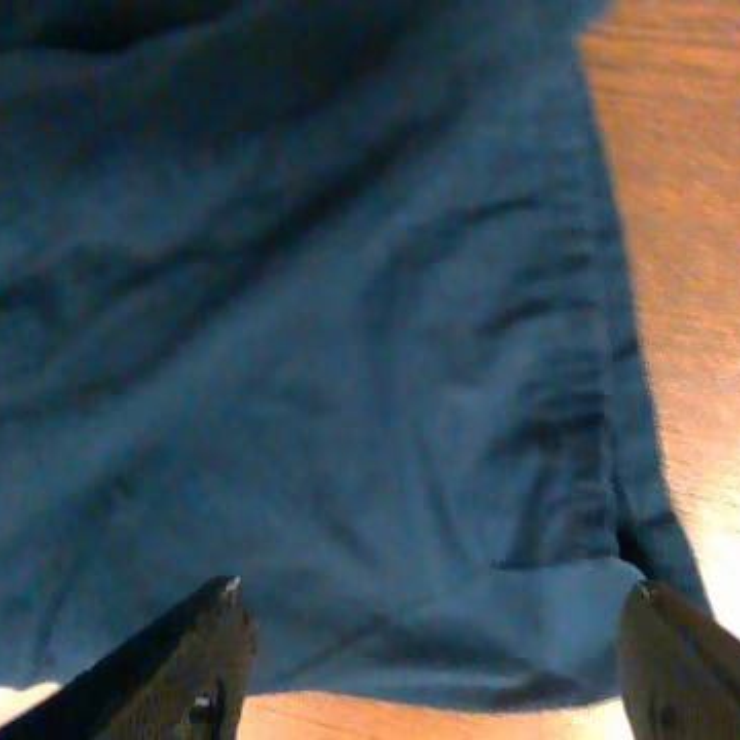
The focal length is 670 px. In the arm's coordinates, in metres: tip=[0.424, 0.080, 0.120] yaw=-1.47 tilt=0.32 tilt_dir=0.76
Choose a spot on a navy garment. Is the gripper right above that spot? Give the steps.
Navy garment: pixel (208, 329)
Spot straight below the gripper: (513, 412)
Offset right in the picture ≈ -0.101 m
Offset up in the picture ≈ 0.024 m
Picture right, in the arm's axes = (cos(yaw), sin(yaw)) = (cos(-1.47), sin(-1.47)) = (0.101, -0.995)
Picture up, in the arm's axes = (-sin(yaw), cos(yaw)) = (0.995, 0.101)
Move = offset right · picture right + offset up · picture up = -0.101 · (0.101, -0.995) + 0.024 · (0.995, 0.101) = (0.014, 0.103) m
New position = tip + move = (0.424, 0.080) + (0.014, 0.103) = (0.438, 0.183) m
Length of the move = √(0.014² + 0.103²) = 0.104 m
Lined up (within 0.02 m)? 0.104 ≥ 0.02, so no
